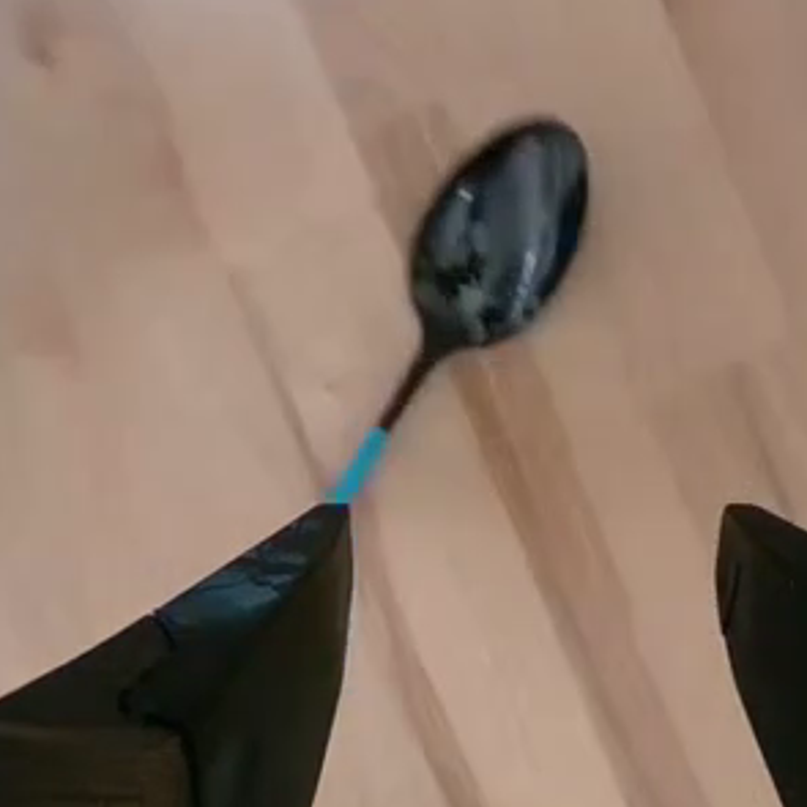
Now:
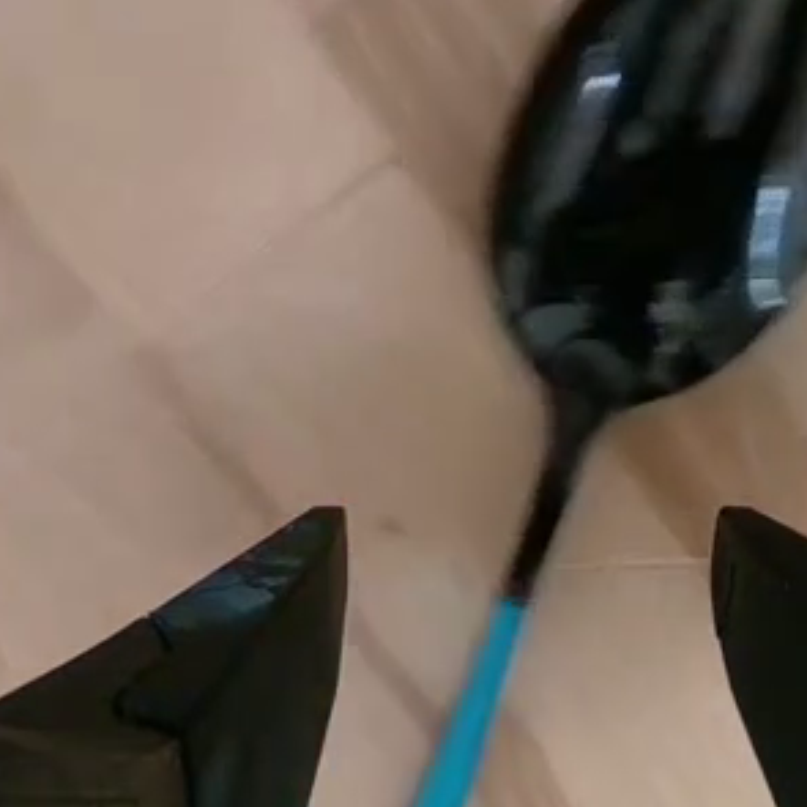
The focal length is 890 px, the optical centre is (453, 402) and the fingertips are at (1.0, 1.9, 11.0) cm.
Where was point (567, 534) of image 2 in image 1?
[416, 405]
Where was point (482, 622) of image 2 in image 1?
[363, 436]
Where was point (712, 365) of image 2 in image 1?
[500, 334]
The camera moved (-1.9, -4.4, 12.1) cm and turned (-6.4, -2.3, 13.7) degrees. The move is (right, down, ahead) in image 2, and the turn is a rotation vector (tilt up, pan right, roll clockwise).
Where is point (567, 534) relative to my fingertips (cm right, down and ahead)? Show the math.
Match in image 1: (416, 405)
Lens distortion: small
Corrected for the turn = (416, 405) rotated by (6.4, 2.3, -13.7) degrees = (441, 311)
Parallax in y = 311 - 534 = -223 px
Pixels from centre = 311 - 402 = -91 px
Depth = (focal length * move down - pixels from centre * move ahead) / parallax = (890 * (-4.4) - (-91) * 12.1) / (-223) = (-3916 - (-1101.1)) / (-223) = -2814.9 / (-223) = 12.6 cm
Right of the camera = (x - centre x) * depth / focal length = (567 - 453) * 12.6 / 890 = 1.6 cm
Down from the camera = (y - centre y) * depth / focal length = (534 - 402) * 12.6 / 890 = 1.9 cm
Offset = (right, down, depth) - fingertips = (1.6, 1.9, 12.6) - (1.0, 1.9, 11.0) = (0.6, 0.0, 1.6) cm
Is that point where the fingertips would close? no
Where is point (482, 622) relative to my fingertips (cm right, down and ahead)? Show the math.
Match in image 1: (363, 436)
Lens distortion: small
Corrected for the turn = (363, 436) rotated by (6.4, 2.3, -13.7) degrees = (397, 354)
Parallax in y = 354 - 622 = -268 px
Pixels from centre = 354 - 402 = -48 px
Depth = (focal length * move down - pixels from centre * move ahead) / parallax = (890 * (-4.4) - (-48) * 12.1) / (-268) = (-3916 - (-580.8)) / (-268) = -3335.2 / (-268) = 12.4 cm
Right of the camera = (x - centre x) * depth / focal length = (482 - 453) * 12.4 / 890 = 0.4 cm
Down from the camera = (y - centre y) * depth / focal length = (622 - 402) * 12.4 / 890 = 3.1 cm
Offset = (right, down, depth) - fingertips = (0.4, 3.1, 12.4) - (1.0, 1.9, 11.0) = (-0.6, 1.2, 1.4) cm
Is that point where the fingertips would close? maybe
